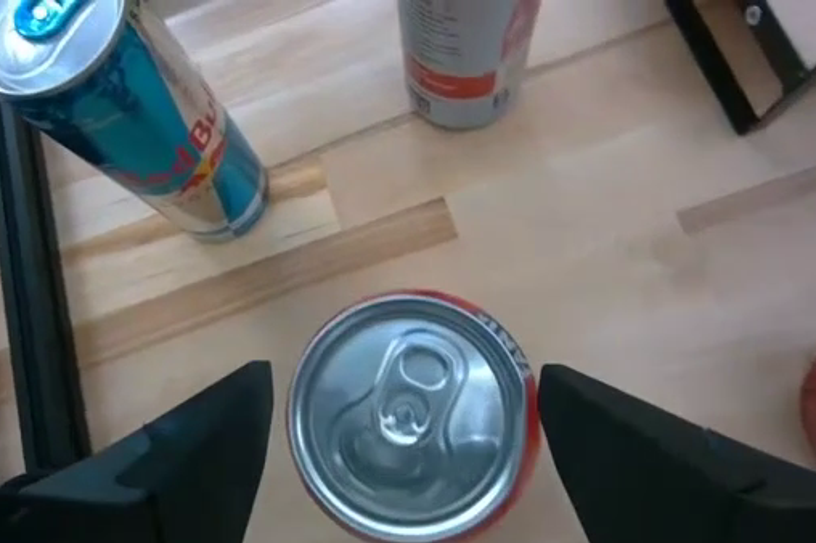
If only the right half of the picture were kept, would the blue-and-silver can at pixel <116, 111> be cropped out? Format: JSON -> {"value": "yes"}
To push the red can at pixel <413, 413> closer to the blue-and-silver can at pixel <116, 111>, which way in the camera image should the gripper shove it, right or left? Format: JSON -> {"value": "left"}
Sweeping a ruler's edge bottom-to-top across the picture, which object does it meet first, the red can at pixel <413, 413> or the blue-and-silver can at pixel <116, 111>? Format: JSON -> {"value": "the red can"}
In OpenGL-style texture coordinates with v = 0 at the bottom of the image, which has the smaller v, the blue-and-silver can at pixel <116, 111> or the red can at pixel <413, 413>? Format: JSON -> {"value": "the red can"}
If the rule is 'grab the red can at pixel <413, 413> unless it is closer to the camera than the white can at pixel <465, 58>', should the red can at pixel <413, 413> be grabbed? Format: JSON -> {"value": "no"}
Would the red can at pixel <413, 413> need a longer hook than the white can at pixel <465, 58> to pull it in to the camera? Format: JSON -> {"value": "no"}
